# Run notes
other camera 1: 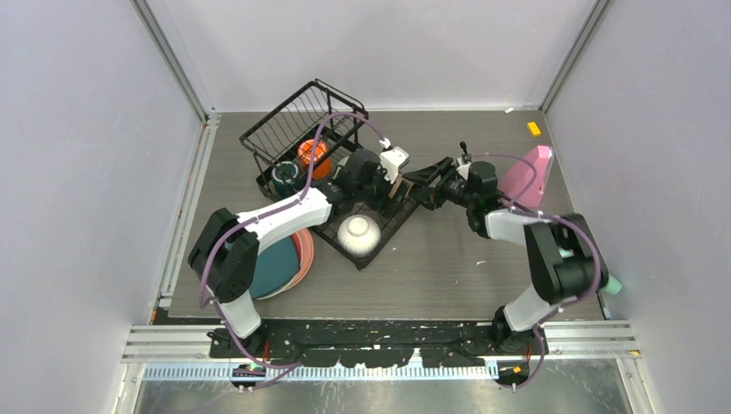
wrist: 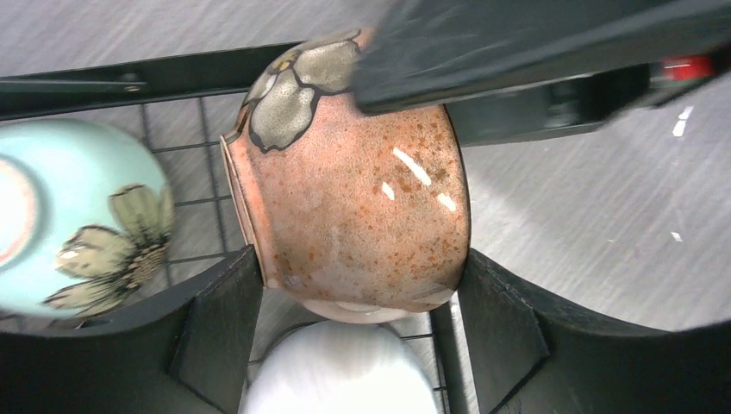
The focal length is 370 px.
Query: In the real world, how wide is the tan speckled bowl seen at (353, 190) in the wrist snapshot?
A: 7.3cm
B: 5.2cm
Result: A
